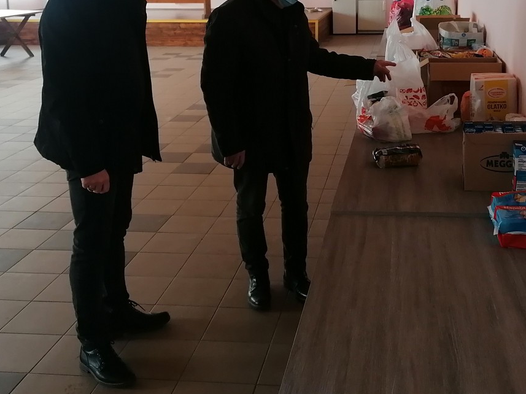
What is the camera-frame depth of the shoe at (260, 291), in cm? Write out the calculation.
Edges: (259, 274), (259, 311)
Real span parallel to the image plane ≈ 17.4 cm
Apparent span = 311 − 274 = 37 px
Focal length ≈ 770 px
Distance from the camera = focal length × real span / apparent span = 770 × 17.4 / 37 = 362.1 cm
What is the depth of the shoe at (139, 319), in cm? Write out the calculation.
Edges: (109, 322), (168, 313)
Real span parallel to the image plane ≈ 26.9 cm
Apparent span = √((168 − 109)² + (322 − 313)²) = 60 px
Distance from the camera = focal length × real span / apparent span = 770 × 26.9 / 60 = 345.2 cm
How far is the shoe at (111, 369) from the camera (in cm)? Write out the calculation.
Edges: (84, 345), (119, 387)
Real span parallel to the image plane ≈ 21.8 cm
Apparent span = √((119 − 84)² + (387 − 345)²) = 55 px
Distance from the camera = focal length × real span / apparent span = 770 × 21.8 / 55 = 305.2 cm
